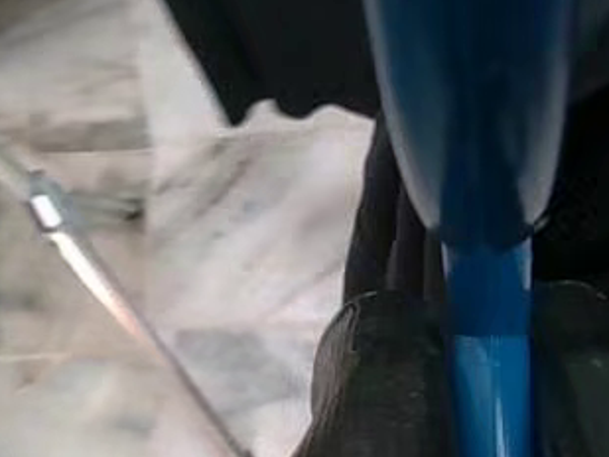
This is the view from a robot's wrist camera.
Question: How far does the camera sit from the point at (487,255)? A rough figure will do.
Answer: 71 millimetres

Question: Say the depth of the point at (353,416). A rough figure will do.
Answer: 69 millimetres

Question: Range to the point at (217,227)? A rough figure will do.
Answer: 1145 millimetres

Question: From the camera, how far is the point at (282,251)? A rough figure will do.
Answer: 1092 millimetres

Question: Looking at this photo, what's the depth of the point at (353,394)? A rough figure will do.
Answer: 72 millimetres

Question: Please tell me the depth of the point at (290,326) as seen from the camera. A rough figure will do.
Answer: 1025 millimetres

